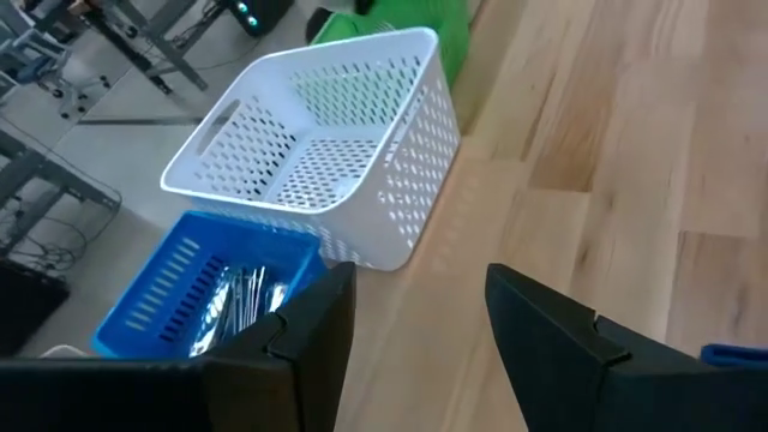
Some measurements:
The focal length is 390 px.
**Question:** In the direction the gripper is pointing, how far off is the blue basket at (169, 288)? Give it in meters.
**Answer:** 0.166 meters more.

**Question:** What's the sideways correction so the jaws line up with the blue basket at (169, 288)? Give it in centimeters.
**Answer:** From here, 17.9 centimeters left.

